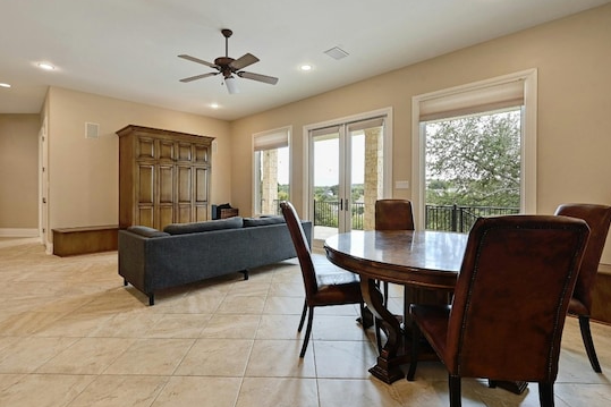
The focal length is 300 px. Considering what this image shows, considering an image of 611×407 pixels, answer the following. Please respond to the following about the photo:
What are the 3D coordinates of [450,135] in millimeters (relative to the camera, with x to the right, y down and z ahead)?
(1829, -876, 3916)

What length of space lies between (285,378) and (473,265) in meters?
1.29

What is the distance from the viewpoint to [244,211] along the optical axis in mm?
6853

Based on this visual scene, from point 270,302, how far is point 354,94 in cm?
337

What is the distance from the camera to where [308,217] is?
5.47 metres

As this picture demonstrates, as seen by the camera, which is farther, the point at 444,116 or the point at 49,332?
the point at 444,116

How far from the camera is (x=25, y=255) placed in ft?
15.8

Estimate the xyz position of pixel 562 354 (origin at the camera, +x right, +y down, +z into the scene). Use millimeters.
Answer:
(1751, 1022, 2226)

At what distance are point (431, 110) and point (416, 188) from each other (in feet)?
3.34

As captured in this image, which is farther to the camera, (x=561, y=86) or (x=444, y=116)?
(x=444, y=116)

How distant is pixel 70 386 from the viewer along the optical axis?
1.72 m

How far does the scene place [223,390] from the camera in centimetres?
174

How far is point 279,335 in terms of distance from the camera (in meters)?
2.41

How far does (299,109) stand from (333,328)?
13.5 feet

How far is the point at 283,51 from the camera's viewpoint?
3.59m

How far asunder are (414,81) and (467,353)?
11.9 ft

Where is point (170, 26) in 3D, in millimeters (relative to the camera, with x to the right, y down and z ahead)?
(-1386, -1815, 2950)

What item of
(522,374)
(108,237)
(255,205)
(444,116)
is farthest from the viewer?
(255,205)

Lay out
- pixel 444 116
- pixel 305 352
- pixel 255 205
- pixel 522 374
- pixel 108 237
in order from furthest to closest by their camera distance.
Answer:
pixel 255 205
pixel 108 237
pixel 444 116
pixel 305 352
pixel 522 374

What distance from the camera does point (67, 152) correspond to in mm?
4877

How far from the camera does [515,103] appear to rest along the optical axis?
331cm

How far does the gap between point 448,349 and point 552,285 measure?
1.57ft

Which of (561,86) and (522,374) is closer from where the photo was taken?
(522,374)
